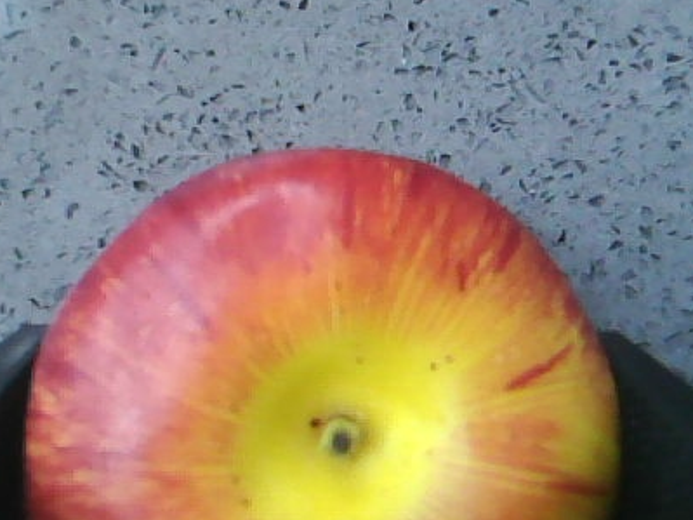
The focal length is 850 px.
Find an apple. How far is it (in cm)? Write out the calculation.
Pixel: (322, 392)
Edges: (33, 386), (612, 386)
Apparent size = 612 - 33 = 579 px
Actual size: about 6.5 cm
Depth = focal length * actual size / apparent size = 850 * 6.5 / 579 = 9.5 cm
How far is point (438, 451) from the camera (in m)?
0.091
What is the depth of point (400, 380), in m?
0.094
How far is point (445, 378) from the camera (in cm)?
9.3
